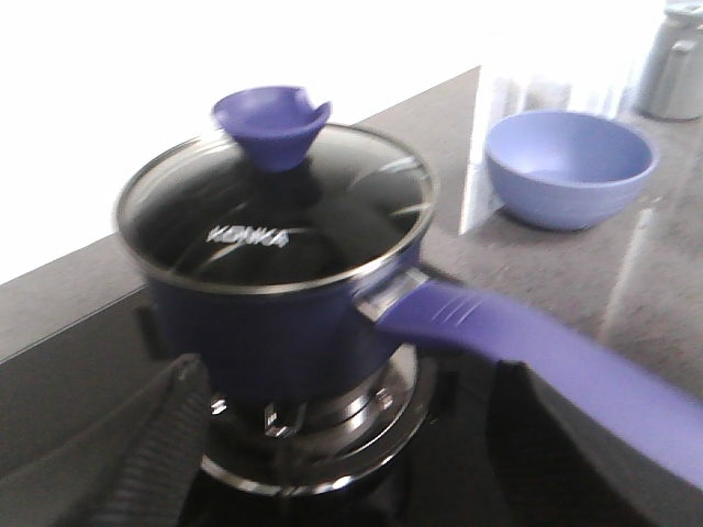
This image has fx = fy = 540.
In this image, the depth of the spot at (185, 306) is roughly 0.243 meters.
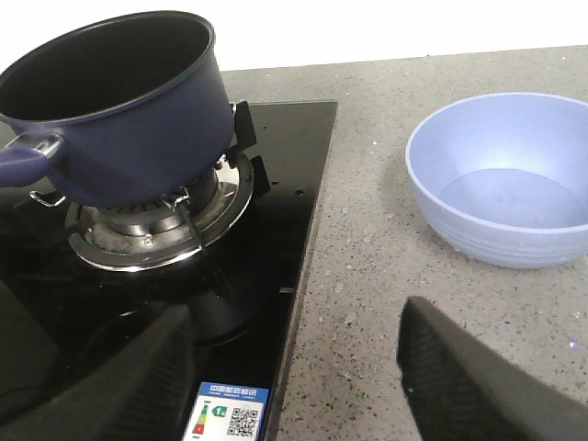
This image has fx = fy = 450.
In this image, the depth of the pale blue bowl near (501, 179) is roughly 0.378 meters.
